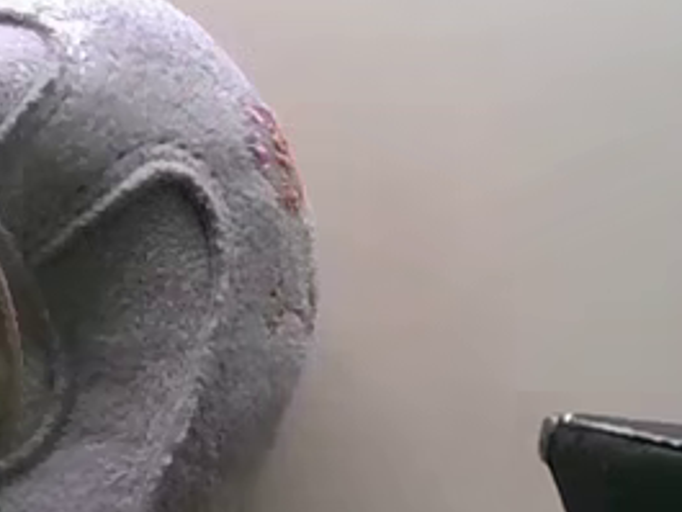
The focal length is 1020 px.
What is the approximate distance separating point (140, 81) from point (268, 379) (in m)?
0.037

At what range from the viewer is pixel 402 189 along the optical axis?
0.568 ft

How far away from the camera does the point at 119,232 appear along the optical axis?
0.365ft

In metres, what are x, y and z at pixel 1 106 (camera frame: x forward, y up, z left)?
(0.105, 0.016, 0.036)

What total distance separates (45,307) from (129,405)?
0.014 m

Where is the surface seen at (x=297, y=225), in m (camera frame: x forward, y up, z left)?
(0.127, 0.004, 0.006)

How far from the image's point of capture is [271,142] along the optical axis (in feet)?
0.421

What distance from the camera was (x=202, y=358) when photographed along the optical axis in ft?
0.364

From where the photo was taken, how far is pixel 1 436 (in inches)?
4.07

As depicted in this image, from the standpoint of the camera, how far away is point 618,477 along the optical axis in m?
0.092

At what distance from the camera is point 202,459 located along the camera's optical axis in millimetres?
111

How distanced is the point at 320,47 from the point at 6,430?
103 millimetres

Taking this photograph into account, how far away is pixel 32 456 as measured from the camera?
0.105 m

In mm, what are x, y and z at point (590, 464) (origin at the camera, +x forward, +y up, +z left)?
(98, -20, -23)

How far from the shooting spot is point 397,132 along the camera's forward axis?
0.180m
